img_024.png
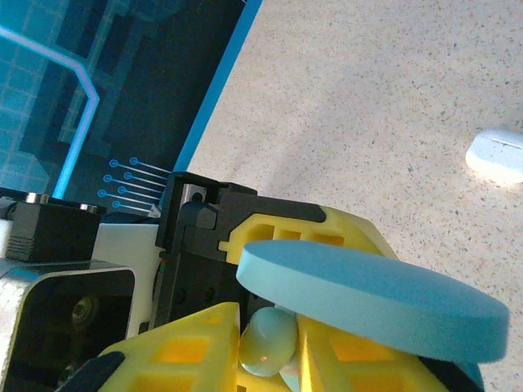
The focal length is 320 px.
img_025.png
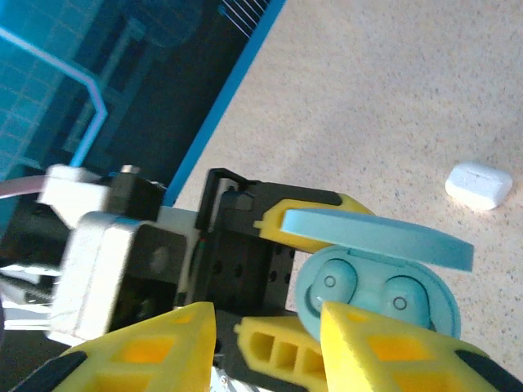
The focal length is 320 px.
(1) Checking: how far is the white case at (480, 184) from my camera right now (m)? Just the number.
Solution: 0.346
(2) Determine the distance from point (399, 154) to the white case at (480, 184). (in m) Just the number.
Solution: 0.115
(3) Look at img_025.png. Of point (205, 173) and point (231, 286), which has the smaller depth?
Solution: point (231, 286)
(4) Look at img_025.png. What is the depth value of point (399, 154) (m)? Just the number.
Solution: 0.440
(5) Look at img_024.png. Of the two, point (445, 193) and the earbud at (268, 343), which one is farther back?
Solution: point (445, 193)
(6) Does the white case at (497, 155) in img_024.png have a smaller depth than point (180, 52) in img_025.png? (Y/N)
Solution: Y
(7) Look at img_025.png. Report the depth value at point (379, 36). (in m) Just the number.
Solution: 0.526
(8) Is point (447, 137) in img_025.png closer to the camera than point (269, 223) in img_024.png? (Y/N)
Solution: N
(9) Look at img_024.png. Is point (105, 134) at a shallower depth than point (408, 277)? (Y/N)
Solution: N
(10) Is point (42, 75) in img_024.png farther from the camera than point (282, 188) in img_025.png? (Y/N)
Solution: Y
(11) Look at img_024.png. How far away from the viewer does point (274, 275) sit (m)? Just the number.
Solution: 0.066
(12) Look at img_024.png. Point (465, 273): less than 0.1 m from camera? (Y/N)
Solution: N
